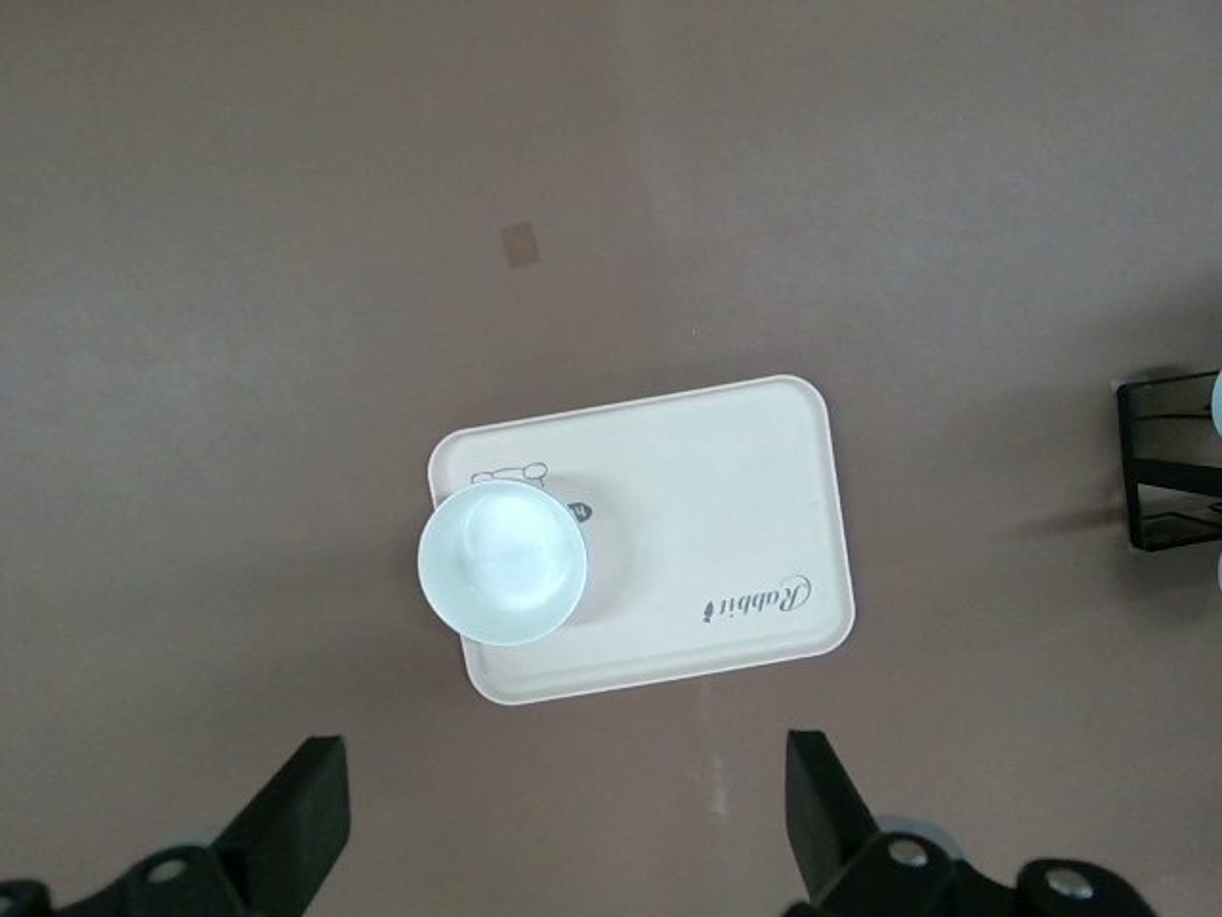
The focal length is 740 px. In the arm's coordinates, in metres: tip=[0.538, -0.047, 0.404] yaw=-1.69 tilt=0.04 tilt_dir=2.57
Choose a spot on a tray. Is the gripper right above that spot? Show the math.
Tray: pixel (701, 495)
Going straight down, the gripper lands at: (613, 480)
Offset right in the picture ≈ 0.067 m
Offset up in the picture ≈ -0.013 m
Picture right, in the arm's axes = (cos(yaw), sin(yaw)) = (cos(-1.69), sin(-1.69)) = (-0.119, -0.993)
Picture up, in the arm's axes = (-sin(yaw), cos(yaw)) = (0.993, -0.119)
Move = offset right × picture right + offset up × picture up = 0.067 × (-0.119, -0.993) + (-0.013) × (0.993, -0.119) = (-0.021, -0.065) m
Target = tip + move = (0.538, -0.047) + (-0.021, -0.065) = (0.517, -0.112) m
Distance to move = √((-0.021)² + (-0.065)²) = 0.068 m
Lined up (within 0.02 m)? 0.068 ≥ 0.02, so no
